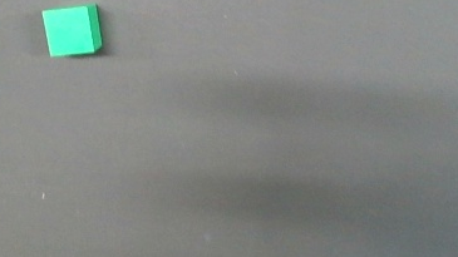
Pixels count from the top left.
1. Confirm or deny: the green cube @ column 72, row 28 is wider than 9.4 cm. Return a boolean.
false
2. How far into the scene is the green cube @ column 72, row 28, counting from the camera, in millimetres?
373
